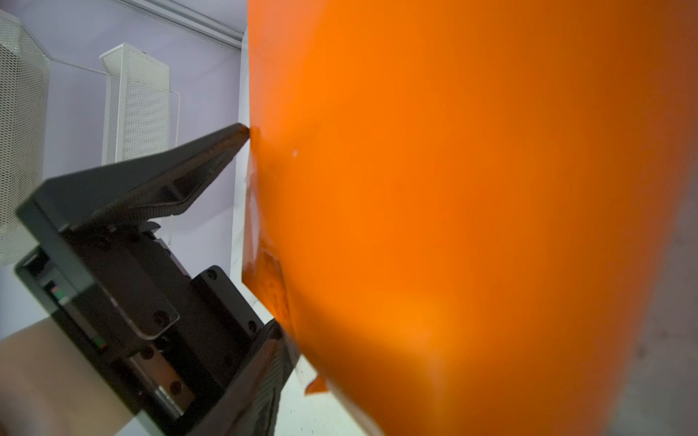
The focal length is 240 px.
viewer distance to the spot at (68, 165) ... 17.5 in
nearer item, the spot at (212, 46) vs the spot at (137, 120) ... the spot at (137, 120)
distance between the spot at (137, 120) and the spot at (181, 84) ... 7.8 in
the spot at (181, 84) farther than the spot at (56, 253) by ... 18.0 in
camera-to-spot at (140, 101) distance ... 15.8 in
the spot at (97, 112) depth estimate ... 18.3 in
